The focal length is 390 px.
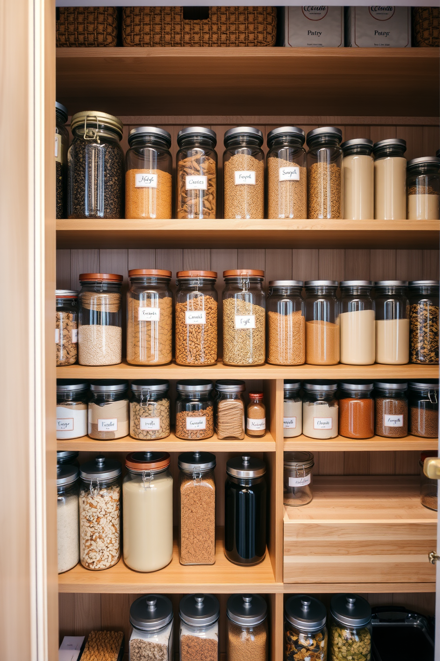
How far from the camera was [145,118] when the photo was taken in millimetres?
1295

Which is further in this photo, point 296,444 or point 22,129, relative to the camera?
point 296,444

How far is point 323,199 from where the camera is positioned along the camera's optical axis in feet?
3.37

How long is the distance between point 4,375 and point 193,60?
0.90 metres

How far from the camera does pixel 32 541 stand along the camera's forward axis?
2.40 ft

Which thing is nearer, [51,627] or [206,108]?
[51,627]

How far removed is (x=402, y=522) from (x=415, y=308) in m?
0.58

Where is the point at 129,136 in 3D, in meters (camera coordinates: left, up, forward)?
(0.24, 0.52, 1.04)

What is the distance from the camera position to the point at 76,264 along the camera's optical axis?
51.9 inches

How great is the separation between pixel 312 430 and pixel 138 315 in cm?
58

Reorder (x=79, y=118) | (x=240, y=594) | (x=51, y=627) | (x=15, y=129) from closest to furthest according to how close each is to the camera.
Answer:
(x=15, y=129), (x=51, y=627), (x=79, y=118), (x=240, y=594)

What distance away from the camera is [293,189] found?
3.33 feet

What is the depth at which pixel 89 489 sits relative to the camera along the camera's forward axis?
1077 mm

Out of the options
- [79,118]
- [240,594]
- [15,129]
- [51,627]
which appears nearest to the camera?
[15,129]

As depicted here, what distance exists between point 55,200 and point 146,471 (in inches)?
28.3

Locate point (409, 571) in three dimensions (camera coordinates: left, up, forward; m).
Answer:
(-0.50, -0.64, 1.04)

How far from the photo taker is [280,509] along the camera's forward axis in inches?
41.4

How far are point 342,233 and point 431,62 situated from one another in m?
0.48

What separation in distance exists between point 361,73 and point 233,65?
1.15 ft

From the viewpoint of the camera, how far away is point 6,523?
625 mm

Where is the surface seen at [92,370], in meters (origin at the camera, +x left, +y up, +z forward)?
(0.34, -0.11, 1.02)

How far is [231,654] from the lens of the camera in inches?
43.0

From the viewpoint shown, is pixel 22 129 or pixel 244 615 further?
pixel 244 615
